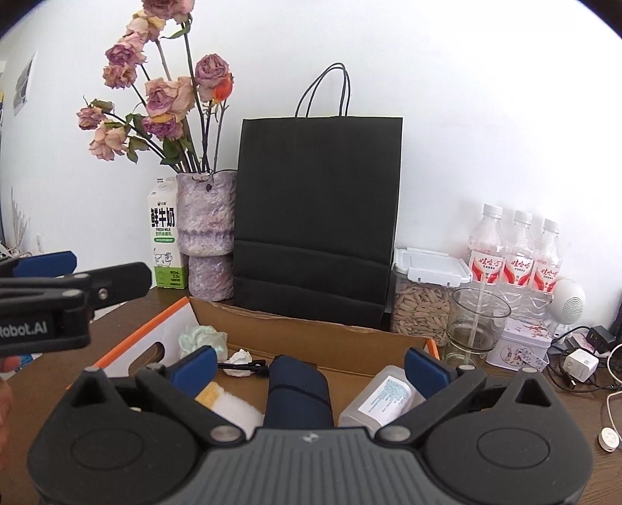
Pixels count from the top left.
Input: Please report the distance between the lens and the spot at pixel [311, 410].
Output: 24.2 cm, roughly.
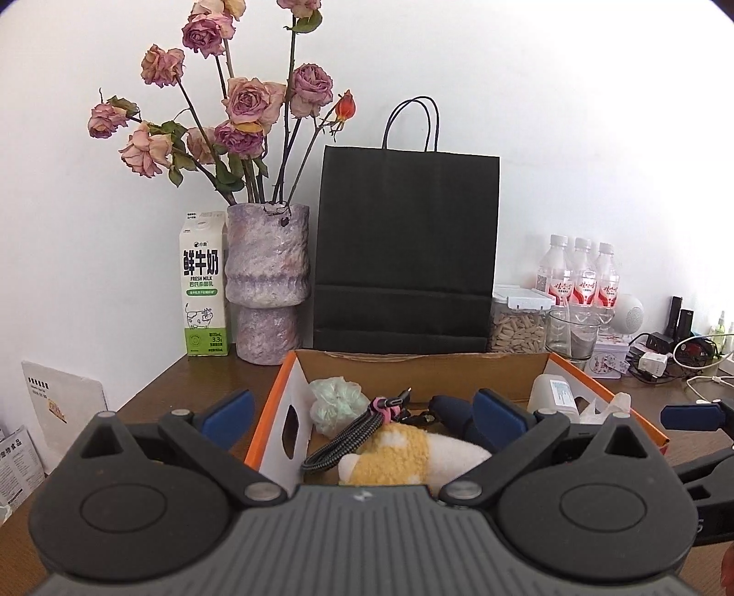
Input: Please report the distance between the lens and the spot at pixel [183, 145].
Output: 41.1 cm, roughly.
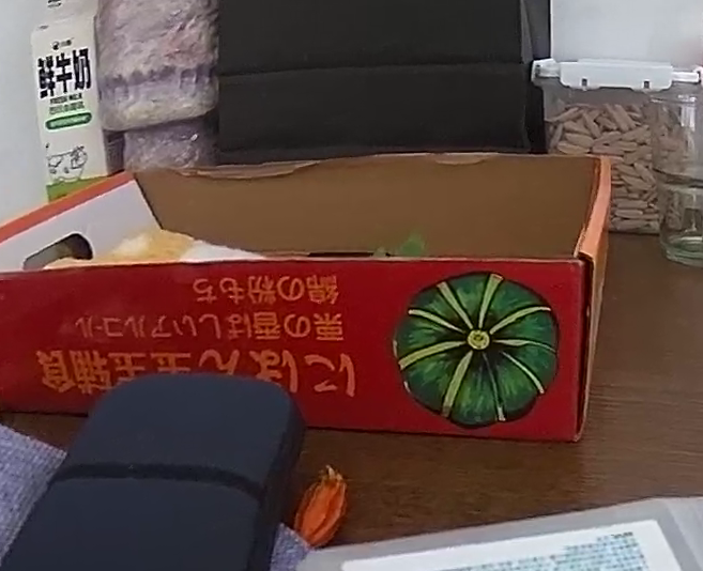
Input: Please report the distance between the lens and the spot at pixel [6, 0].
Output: 84.4 cm, roughly.
